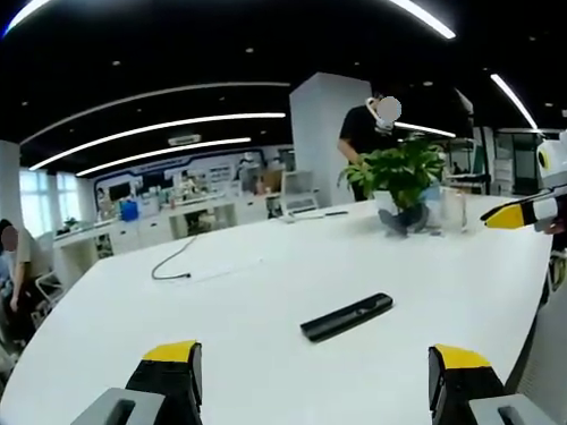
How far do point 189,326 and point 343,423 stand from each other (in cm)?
29.8

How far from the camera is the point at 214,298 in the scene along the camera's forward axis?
0.46 meters

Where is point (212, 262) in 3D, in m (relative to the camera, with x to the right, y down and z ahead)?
(-0.214, 0.144, 0.684)

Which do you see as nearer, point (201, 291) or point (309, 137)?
point (201, 291)

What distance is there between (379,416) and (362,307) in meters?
0.19

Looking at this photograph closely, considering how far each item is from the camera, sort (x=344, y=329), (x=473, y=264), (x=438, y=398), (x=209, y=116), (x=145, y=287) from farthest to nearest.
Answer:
(x=209, y=116) > (x=145, y=287) > (x=473, y=264) > (x=344, y=329) > (x=438, y=398)

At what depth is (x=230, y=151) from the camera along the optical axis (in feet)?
15.98

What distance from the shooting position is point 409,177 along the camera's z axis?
706mm

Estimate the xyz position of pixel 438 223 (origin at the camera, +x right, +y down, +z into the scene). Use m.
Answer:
(0.502, 0.032, 0.668)

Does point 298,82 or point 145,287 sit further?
point 298,82

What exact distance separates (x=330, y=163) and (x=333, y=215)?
2.27 m

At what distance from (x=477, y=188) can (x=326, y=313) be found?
1.94 m

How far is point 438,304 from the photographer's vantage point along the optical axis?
304 millimetres

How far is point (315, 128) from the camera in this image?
11.314 feet

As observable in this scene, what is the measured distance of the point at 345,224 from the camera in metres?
0.92

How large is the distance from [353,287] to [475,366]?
1.235 feet

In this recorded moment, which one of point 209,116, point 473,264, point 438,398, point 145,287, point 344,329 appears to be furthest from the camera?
point 209,116

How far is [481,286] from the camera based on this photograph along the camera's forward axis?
309mm

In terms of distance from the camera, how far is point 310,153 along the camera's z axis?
3.66m

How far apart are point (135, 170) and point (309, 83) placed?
383.9 cm

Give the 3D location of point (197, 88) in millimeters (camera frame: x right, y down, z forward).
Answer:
(-1450, -1995, 3370)

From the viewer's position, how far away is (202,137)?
4.70 m
